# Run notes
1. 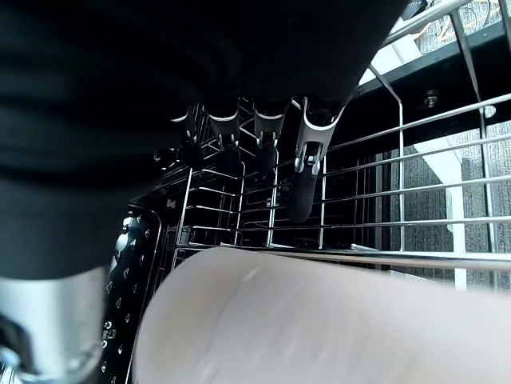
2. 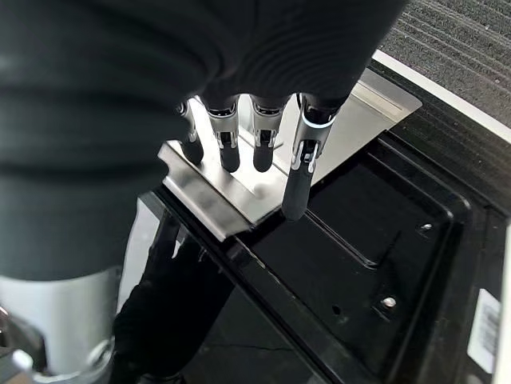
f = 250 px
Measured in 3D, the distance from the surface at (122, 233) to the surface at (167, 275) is 8.4 centimetres.
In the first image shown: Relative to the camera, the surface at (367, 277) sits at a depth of 7.2 centimetres.
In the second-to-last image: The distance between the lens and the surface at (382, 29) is 6.3 centimetres.
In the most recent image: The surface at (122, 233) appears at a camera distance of 6.3 centimetres.
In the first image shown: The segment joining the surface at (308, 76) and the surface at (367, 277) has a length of 5.9 centimetres.
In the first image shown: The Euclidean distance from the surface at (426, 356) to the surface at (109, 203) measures 9.7 centimetres.
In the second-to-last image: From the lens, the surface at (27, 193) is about 6.3 centimetres away.
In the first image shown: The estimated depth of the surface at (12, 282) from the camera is 7.5 centimetres.
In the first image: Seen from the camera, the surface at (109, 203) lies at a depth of 7.1 centimetres.
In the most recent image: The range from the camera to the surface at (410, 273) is 16.5 centimetres.
